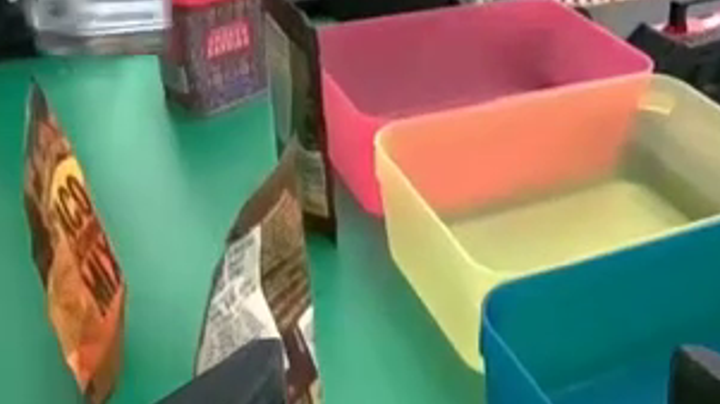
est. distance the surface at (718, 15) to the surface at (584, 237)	170 cm
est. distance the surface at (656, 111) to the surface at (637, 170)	4 cm
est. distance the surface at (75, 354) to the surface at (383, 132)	17 cm
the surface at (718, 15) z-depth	187 cm
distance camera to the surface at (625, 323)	33 cm
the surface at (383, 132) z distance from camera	38 cm
